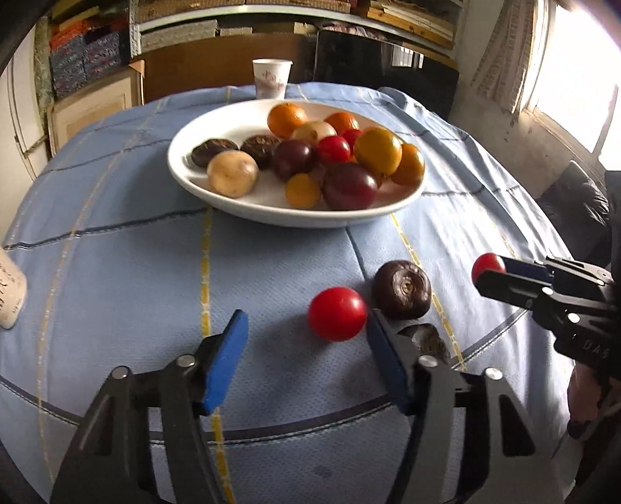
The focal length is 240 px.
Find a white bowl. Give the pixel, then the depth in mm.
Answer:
(272, 217), 143 mm

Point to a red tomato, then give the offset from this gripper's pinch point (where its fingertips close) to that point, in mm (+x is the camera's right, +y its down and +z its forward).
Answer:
(337, 313), offset (15, -6, -13)

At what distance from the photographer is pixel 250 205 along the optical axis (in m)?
0.137

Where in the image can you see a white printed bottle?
[10,295]

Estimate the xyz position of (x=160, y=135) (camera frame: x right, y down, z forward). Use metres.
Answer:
(-0.219, -0.180, 0.275)

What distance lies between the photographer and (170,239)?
0.164 metres

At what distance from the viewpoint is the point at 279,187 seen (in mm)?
199

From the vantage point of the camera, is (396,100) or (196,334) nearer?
(196,334)

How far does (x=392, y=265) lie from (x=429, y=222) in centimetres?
9.9

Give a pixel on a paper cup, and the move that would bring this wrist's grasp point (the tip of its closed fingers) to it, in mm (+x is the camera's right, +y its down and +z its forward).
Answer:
(271, 83), offset (-64, -343, 214)

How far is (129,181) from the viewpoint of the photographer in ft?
0.669

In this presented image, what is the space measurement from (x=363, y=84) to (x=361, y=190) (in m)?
1.239

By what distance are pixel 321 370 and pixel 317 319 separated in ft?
0.104

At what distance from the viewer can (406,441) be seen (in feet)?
0.315

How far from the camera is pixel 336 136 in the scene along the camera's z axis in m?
0.187

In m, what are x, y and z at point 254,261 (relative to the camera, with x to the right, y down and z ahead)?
(-0.036, 0.004, 0.161)

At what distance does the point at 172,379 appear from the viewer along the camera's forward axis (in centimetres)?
6.0

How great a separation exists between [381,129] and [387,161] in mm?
27

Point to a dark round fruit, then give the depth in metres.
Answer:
[402,289], 0.138 metres

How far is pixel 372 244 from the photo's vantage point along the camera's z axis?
18.3 cm

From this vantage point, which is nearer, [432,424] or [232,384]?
[432,424]

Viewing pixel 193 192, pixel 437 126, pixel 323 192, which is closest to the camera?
pixel 193 192
